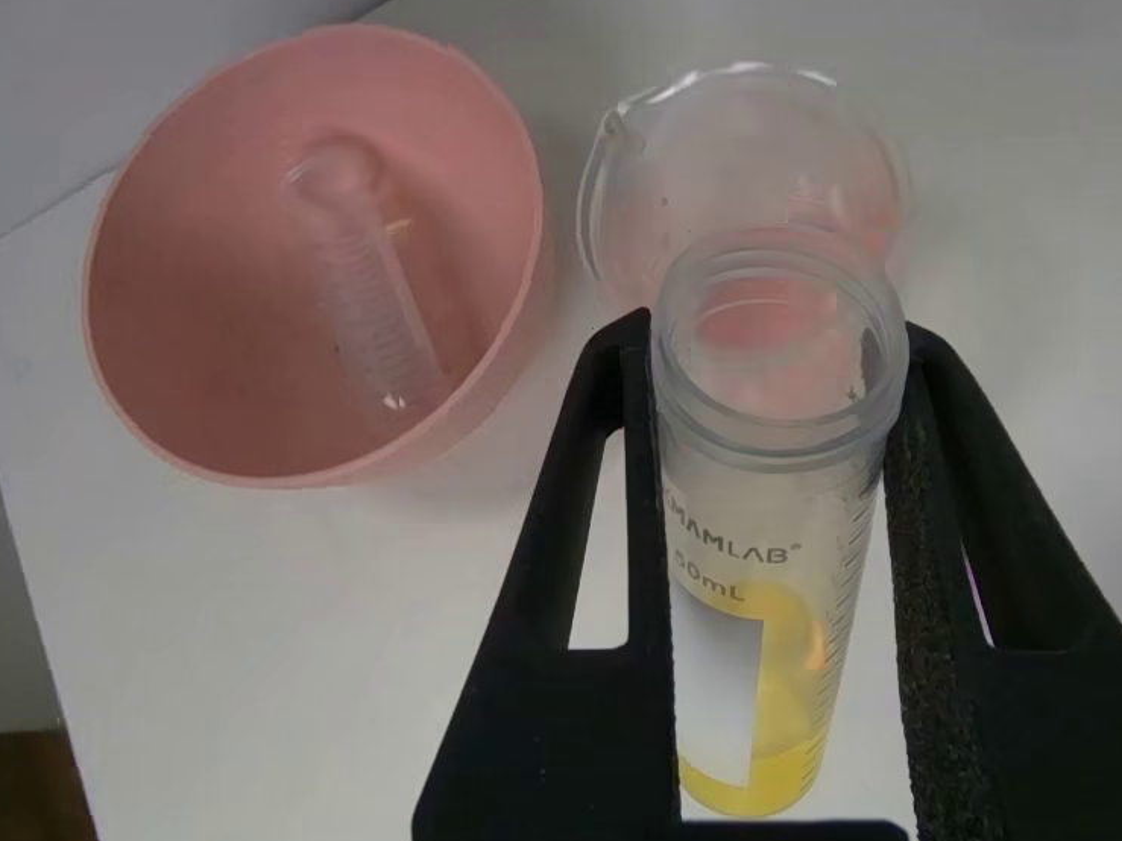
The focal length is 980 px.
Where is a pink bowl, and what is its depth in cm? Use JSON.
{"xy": [208, 331], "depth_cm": 33.7}
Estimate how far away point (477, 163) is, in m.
0.34
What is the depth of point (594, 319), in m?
0.36
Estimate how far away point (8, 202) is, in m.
0.40
